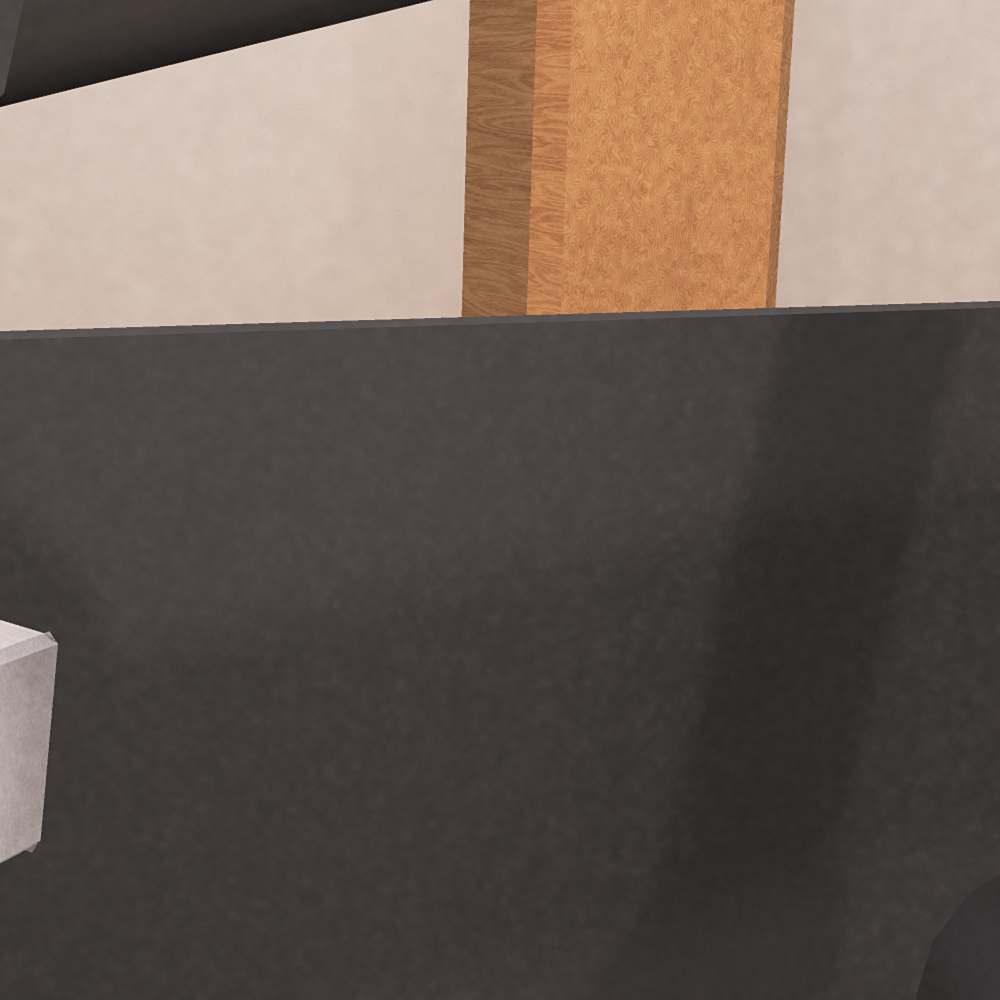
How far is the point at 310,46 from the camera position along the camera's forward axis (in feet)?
10.734

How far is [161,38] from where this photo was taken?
0.404m

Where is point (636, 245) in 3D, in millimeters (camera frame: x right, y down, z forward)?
(156, -291, 2110)

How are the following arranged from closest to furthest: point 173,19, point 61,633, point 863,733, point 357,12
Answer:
point 173,19, point 357,12, point 61,633, point 863,733

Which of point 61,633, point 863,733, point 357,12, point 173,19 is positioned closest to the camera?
point 173,19

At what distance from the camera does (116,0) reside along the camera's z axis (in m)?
0.391

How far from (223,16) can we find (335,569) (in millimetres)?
303

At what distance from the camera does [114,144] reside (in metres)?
3.308

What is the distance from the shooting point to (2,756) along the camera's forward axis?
42.2 cm

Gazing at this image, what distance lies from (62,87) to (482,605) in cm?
33.9

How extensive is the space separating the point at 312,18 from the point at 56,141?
302.8cm

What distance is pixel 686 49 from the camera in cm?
208.3

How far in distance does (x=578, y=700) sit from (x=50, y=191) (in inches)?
110.09

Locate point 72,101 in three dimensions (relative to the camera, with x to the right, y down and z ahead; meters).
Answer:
(-0.763, -0.712, 3.291)

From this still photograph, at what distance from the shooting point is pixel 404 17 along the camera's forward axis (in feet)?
10.701

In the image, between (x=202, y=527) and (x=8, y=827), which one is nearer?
(x=8, y=827)

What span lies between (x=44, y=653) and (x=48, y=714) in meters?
0.017

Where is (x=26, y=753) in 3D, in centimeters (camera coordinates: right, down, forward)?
(-11.1, 5.9, 43.0)

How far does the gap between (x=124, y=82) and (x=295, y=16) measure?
3.001 metres

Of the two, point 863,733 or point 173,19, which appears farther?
point 863,733

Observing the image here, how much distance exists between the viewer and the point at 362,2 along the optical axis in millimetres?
424

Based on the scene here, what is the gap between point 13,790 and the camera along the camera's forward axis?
429 millimetres

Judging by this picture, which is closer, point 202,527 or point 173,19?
point 173,19
